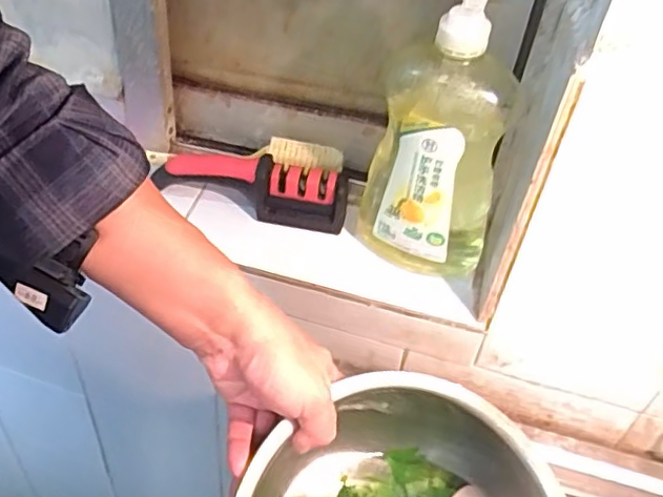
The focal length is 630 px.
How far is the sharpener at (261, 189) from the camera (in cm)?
62.6
